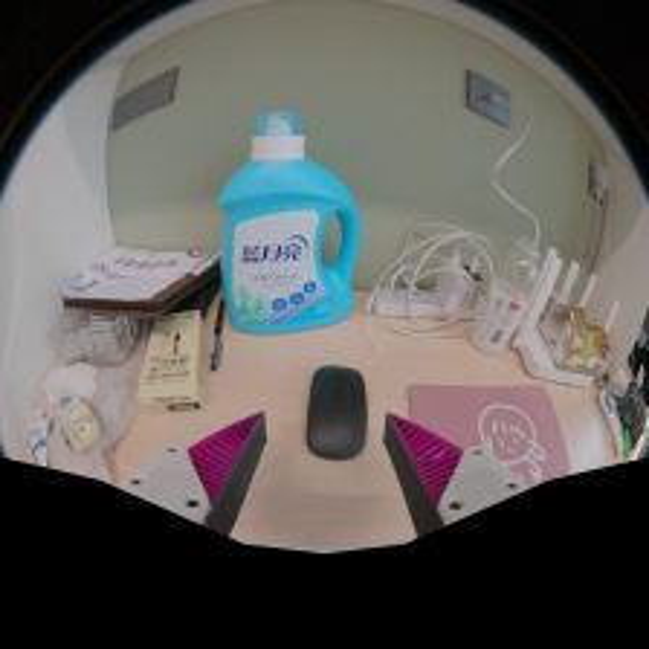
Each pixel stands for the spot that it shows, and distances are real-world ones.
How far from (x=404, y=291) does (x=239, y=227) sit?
0.28 metres

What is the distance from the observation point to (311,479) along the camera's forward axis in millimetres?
195

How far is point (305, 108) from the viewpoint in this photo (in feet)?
0.85

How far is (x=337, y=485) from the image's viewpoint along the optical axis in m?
0.19

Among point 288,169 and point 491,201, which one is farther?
point 491,201

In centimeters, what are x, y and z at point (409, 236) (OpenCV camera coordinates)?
(13.7, -14.1, 37.6)

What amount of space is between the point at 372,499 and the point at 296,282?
0.808 feet

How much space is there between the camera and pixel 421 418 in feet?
0.82

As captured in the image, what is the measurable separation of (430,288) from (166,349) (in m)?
0.42

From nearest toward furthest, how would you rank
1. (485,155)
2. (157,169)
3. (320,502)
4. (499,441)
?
1. (320,502)
2. (499,441)
3. (485,155)
4. (157,169)

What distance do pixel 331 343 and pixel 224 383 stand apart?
5.79 inches

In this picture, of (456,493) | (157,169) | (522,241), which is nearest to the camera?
(456,493)

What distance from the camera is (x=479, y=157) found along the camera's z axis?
0.27 metres

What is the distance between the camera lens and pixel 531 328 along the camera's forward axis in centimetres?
31.0

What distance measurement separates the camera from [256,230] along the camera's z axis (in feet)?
0.82

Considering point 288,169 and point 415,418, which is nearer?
point 288,169

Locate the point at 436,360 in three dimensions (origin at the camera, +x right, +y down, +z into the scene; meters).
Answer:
(0.152, 0.051, 0.321)

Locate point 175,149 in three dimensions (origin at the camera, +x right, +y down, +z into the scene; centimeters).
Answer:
(-25.0, -29.1, 28.5)

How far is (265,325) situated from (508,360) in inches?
14.88

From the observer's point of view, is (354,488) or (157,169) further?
(157,169)

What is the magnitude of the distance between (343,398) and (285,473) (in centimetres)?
9.4

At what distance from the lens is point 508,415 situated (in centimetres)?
24.5

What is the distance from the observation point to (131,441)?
0.19m
